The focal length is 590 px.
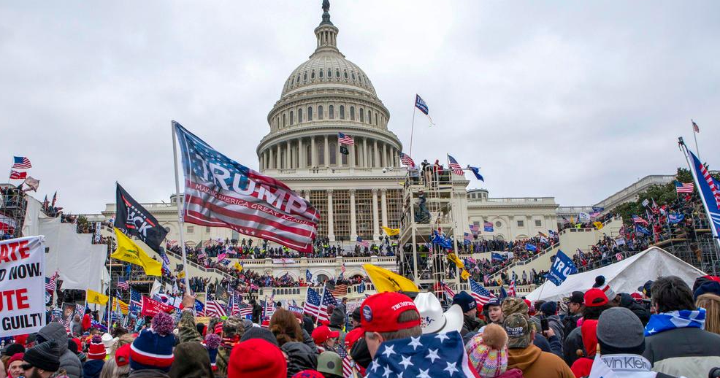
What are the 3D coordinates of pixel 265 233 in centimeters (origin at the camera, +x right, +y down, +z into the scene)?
(-190, 89, 1188)

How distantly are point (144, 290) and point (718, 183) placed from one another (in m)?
35.9

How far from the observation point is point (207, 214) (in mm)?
11688

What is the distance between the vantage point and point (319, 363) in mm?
4682

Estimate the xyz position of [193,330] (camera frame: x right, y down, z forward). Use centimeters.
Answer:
(-189, 162, 672)

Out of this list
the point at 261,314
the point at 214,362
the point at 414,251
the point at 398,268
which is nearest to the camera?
the point at 214,362

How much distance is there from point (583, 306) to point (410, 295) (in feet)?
8.11

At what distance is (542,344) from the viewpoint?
21.0ft

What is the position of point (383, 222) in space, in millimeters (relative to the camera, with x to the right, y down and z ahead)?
(2728, 3863, 69165)

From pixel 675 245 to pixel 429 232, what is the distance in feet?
41.8

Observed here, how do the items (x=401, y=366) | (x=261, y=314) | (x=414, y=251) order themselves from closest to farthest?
(x=401, y=366) → (x=261, y=314) → (x=414, y=251)

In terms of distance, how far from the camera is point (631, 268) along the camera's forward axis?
14.3 m

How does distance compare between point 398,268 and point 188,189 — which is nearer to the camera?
point 188,189

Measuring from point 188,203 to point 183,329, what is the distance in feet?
17.1

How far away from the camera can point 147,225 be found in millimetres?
15332

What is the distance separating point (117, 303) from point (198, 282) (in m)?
20.5

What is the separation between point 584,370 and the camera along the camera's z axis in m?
4.93

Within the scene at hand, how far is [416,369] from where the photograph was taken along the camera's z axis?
3.18 meters

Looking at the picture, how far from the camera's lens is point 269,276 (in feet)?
148

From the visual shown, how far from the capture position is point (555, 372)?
4465 mm

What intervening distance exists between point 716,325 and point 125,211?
43.9 ft

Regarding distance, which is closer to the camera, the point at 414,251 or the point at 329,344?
the point at 329,344

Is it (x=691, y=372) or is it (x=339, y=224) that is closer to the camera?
(x=691, y=372)
